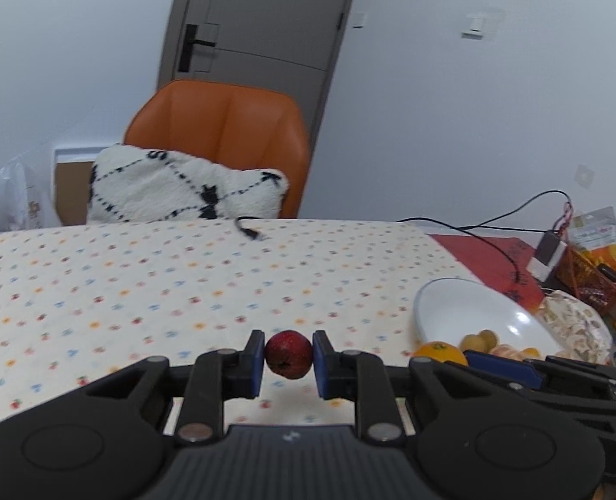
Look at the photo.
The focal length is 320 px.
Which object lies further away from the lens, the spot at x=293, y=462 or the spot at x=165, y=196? The spot at x=165, y=196.
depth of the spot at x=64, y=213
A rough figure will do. ~1.22 m.
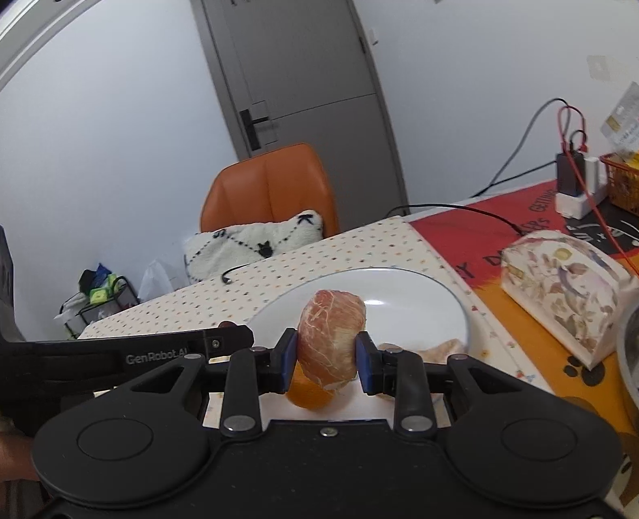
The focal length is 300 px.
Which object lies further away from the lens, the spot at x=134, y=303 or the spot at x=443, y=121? The spot at x=134, y=303.
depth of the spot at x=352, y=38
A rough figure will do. ~1.41 m.
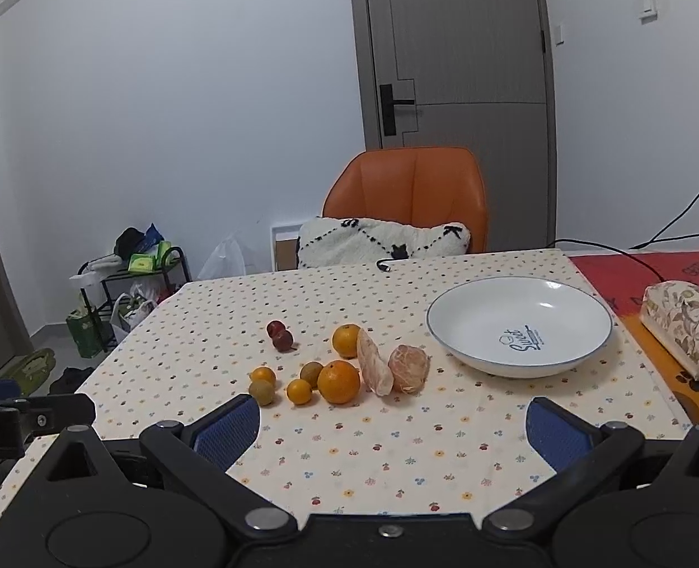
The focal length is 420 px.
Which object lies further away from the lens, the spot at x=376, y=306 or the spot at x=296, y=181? The spot at x=296, y=181.
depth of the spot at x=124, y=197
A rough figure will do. ~2.04 m.
